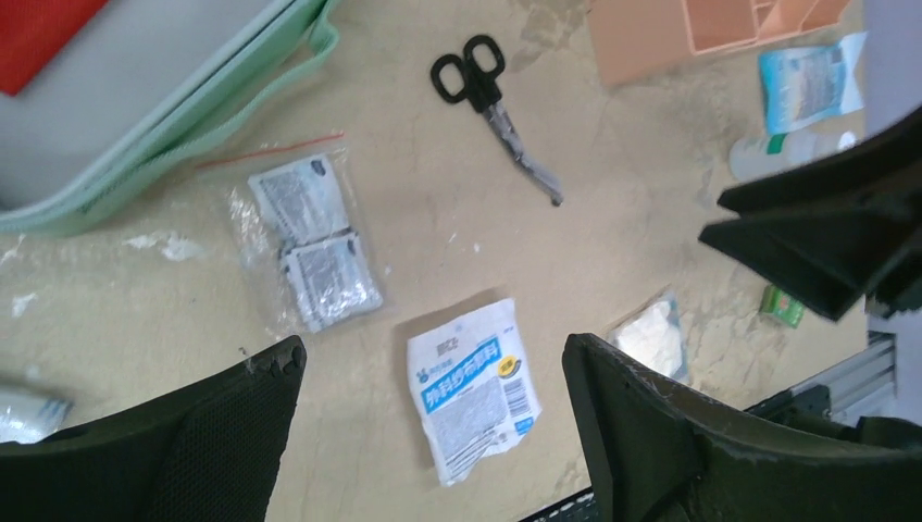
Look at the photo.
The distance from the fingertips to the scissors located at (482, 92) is 250 mm.
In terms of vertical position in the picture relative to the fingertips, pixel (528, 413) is further down.
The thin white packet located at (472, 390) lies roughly 200 mm from the fingertips.
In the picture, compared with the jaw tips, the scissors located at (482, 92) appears higher.
